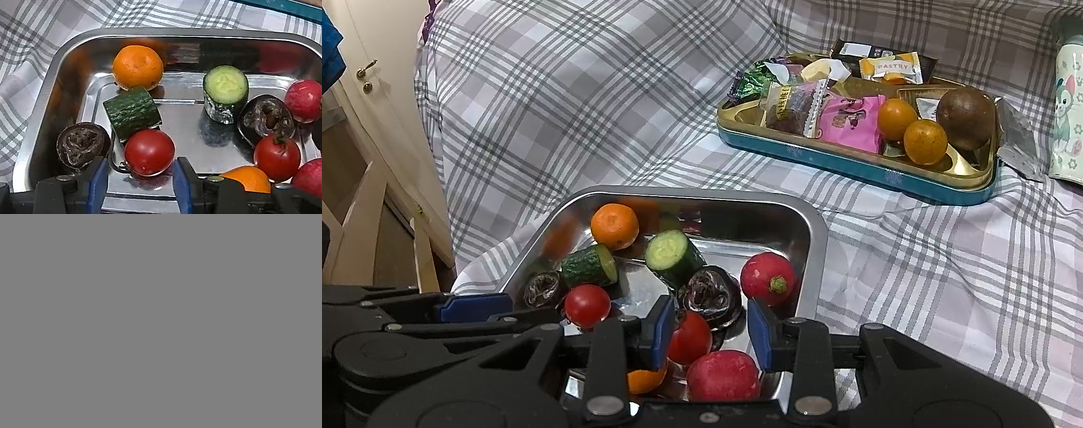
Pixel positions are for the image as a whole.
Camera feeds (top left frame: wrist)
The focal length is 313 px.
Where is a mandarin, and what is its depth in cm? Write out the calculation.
Pixel: (138, 73)
Edges: (112, 67), (164, 67)
Apparent size = 164 - 112 = 52 px
True size ≈ 4.4 cm
Distance from the camera = focal length × true size / apparent size = 313 × 4.4 / 52 = 26.5 cm
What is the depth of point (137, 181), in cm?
22.5
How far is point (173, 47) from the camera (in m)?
0.28
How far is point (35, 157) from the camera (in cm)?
21.0
